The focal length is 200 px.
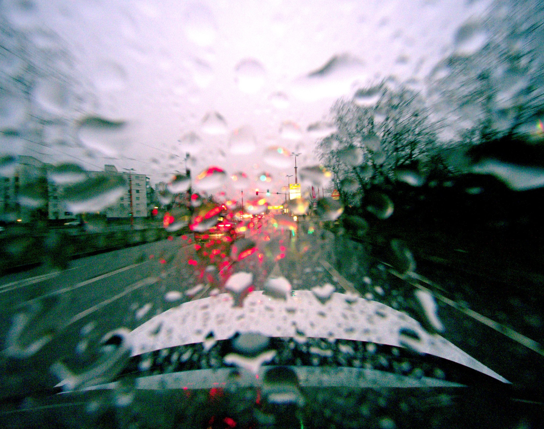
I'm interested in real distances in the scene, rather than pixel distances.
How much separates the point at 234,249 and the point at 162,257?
8.84 feet

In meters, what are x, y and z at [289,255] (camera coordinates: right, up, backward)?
(2.54, -7.70, -37.98)

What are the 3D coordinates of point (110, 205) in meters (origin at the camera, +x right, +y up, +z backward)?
(-60.54, 2.71, -74.51)

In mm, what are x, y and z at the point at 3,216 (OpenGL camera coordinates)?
(-85149, -1078, -63701)

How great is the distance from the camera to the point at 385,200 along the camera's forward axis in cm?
2571

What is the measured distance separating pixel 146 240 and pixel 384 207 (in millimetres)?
21257

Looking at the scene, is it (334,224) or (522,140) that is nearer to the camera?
(522,140)

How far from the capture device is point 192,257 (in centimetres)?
852

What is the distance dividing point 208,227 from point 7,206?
9888 cm

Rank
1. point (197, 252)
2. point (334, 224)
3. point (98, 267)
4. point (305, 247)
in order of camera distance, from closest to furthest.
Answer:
point (98, 267), point (197, 252), point (334, 224), point (305, 247)

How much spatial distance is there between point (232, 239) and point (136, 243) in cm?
578

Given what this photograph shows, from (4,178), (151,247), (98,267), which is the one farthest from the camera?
(4,178)

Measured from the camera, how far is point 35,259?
6871 millimetres

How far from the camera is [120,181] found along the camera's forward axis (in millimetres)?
79586

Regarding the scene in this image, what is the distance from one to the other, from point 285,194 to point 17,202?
292 feet

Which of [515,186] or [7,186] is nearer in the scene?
[515,186]

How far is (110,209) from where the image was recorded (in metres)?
74.6

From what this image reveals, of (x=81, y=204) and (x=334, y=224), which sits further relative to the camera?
(x=81, y=204)

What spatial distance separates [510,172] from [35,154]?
21168 millimetres

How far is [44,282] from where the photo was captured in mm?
4889

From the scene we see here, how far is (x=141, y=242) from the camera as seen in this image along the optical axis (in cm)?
1119

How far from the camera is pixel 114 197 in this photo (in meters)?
75.4

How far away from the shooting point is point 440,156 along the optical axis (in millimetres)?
15866
